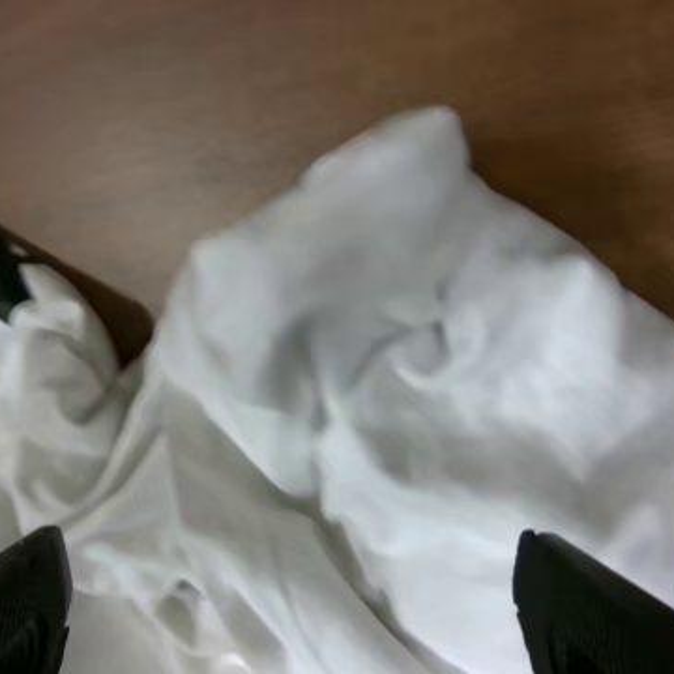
* **the white fabric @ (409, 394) horizontal offset from tool tip:** right 1.2 inches
* **jaw tips to the white fabric forward along the tool axis:** 3.3 inches
